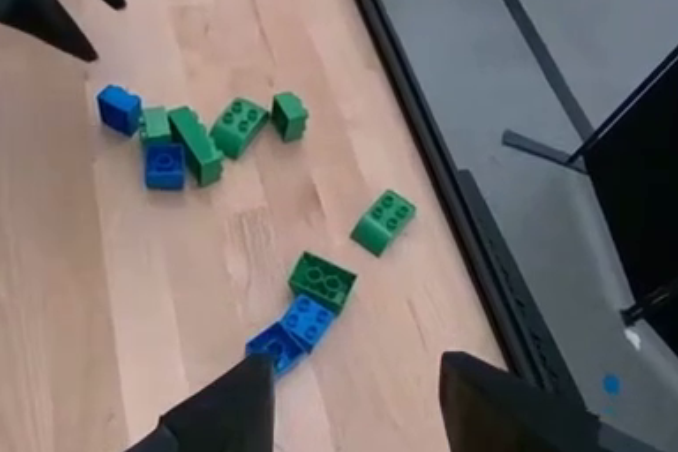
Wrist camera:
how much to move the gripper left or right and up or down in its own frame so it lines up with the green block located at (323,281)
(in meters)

right: 0.003, down: 0.103

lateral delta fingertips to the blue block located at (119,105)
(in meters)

left: 0.170

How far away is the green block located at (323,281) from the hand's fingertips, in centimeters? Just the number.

34.0

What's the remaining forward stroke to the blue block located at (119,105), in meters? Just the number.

0.409

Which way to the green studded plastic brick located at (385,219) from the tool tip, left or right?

right

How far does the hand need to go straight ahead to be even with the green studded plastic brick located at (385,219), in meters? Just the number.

0.382

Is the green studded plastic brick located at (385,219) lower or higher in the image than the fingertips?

higher

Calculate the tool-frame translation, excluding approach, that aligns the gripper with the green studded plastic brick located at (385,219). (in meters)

right: 0.057, down: 0.068

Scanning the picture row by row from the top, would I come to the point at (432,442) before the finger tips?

no

